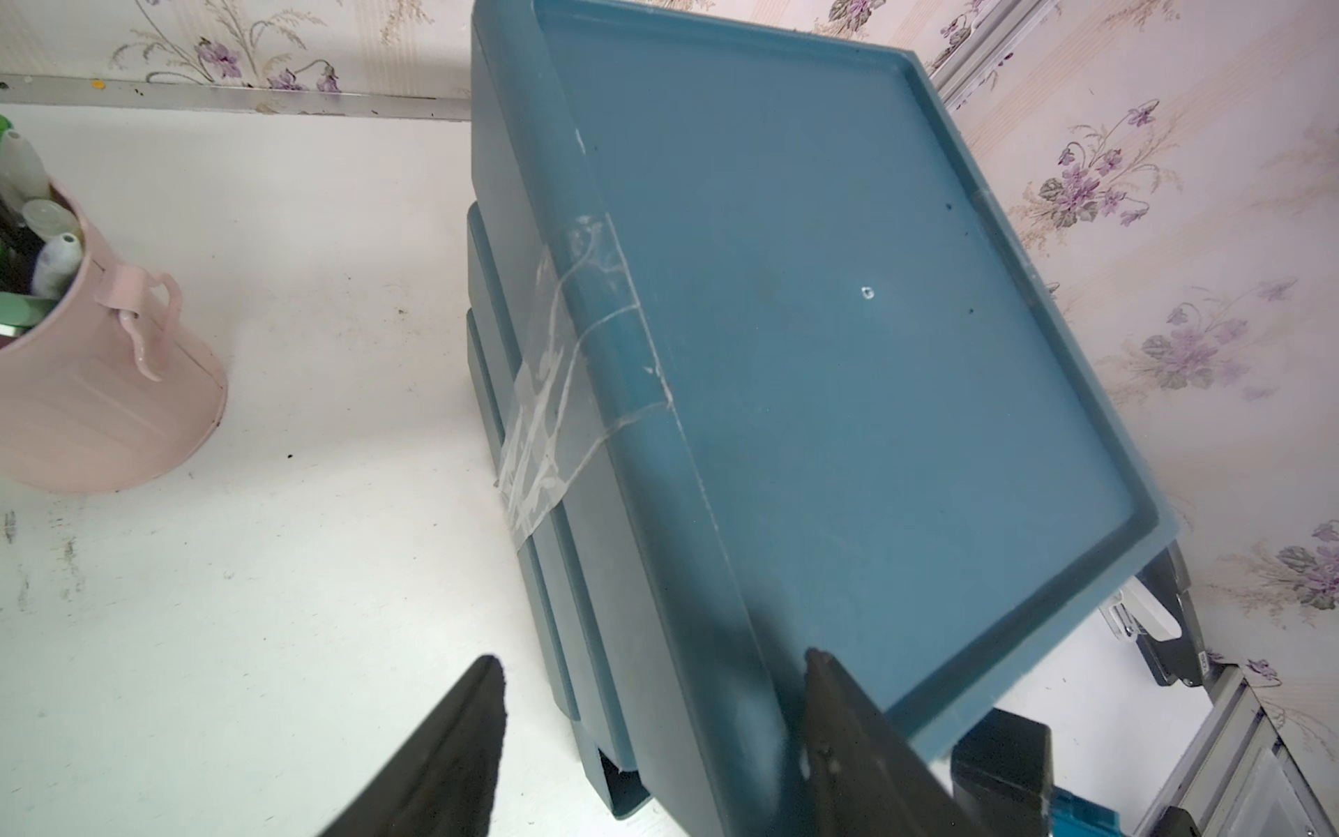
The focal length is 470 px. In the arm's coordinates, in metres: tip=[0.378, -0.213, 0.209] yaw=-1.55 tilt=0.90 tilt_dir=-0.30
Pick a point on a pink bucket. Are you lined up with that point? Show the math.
Pink bucket: at (114, 385)
Where the gripper would land, going straight down: (661, 678)
Gap right in the image ≈ -0.182 m
Gap up in the image ≈ 0.093 m
Image right, in the arm's axes = (cos(yaw), sin(yaw)) = (cos(-1.55), sin(-1.55)) = (0.021, -1.000)
Image up, in the arm's axes = (-sin(yaw), cos(yaw)) = (1.000, 0.021)
Move = gap right * image right + gap up * image up = -0.182 * (0.021, -1.000) + 0.093 * (1.000, 0.021) = (0.089, 0.184) m
New position = tip + move = (0.378, -0.213) + (0.089, 0.184) = (0.467, -0.029) m
Length of the move = sqrt(0.089^2 + 0.184^2) = 0.204 m
Lined up (within 0.02 m)? 0.204 >= 0.02, so no
